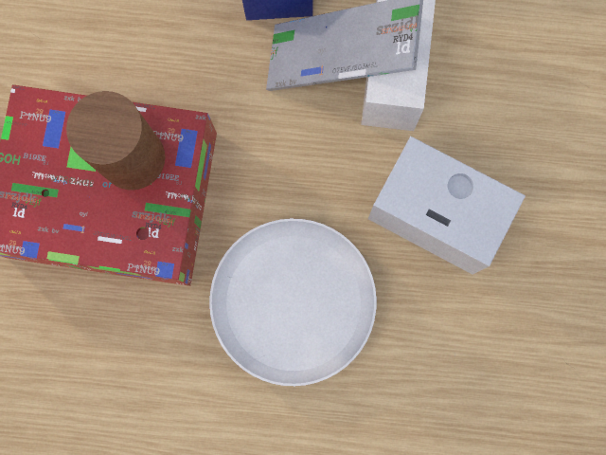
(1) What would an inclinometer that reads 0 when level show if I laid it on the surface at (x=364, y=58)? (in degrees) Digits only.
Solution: 40
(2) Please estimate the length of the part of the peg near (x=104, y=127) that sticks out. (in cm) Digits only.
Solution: 6.8
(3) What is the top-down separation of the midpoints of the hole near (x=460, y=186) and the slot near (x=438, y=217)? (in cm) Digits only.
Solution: 2.2
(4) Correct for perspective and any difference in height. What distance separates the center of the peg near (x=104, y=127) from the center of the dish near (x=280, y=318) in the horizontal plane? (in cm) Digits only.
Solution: 12.3
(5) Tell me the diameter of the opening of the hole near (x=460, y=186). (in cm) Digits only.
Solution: 1.5
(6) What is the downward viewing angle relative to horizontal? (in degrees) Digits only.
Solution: 82
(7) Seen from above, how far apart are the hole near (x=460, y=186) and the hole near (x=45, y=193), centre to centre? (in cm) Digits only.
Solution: 23.9
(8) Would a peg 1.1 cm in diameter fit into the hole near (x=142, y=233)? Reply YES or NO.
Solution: NO
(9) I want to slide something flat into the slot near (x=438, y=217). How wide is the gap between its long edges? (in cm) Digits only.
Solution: 0.4
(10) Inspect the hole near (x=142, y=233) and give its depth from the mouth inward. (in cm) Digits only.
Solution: 0.4
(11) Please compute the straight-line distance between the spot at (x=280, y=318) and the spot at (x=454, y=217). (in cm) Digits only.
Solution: 12.5
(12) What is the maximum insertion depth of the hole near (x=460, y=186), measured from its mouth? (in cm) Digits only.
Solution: 0.6
